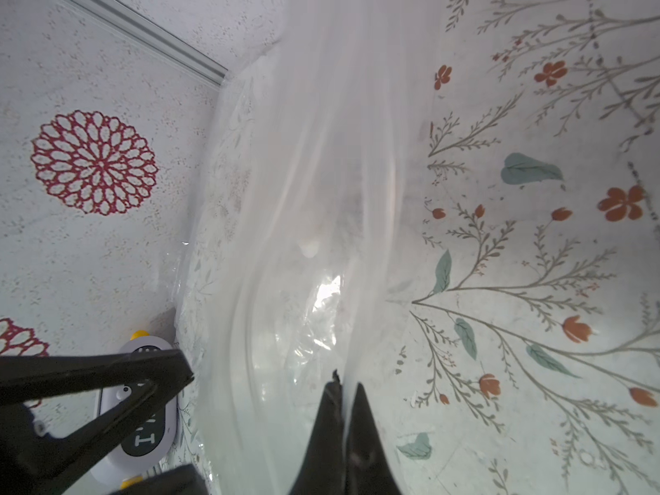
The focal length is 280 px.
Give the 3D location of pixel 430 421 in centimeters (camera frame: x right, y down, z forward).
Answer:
(6.7, 10.7, 18.1)

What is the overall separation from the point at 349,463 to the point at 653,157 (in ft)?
0.586

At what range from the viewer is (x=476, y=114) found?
18.5cm

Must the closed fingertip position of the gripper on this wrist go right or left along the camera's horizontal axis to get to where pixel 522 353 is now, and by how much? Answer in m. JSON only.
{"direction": "right", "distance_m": 0.101}

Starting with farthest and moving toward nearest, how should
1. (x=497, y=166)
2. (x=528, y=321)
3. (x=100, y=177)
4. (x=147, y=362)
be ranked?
(x=100, y=177)
(x=497, y=166)
(x=528, y=321)
(x=147, y=362)

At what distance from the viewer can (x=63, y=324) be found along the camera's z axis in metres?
0.520

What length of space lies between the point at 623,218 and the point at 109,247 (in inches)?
27.57

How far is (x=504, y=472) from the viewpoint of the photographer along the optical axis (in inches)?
5.80

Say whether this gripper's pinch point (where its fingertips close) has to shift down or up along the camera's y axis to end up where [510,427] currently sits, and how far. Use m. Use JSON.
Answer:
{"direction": "down", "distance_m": 0.043}

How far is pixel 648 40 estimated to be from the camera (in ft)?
0.414

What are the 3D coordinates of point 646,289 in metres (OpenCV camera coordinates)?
(0.143, 0.018, 0.117)

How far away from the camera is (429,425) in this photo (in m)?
0.181

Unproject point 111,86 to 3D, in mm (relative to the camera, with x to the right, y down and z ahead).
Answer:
(-395, -273, 518)

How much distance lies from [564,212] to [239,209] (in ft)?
1.332

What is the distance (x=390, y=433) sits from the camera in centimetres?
20.1

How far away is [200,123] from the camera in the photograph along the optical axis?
0.620 m

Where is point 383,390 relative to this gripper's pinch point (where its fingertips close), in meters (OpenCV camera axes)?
(0.036, 0.052, 0.114)

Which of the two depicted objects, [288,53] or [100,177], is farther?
[100,177]

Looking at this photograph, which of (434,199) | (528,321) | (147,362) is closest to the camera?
(147,362)

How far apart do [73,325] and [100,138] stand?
319 mm

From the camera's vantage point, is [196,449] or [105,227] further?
[105,227]

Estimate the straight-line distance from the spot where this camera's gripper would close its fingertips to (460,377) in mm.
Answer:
110

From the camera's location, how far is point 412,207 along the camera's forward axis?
213 mm

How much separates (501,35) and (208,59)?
596mm

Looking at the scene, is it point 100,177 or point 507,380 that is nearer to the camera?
point 507,380

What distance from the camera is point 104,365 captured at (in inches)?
4.21

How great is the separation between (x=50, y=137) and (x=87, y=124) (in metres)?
0.056
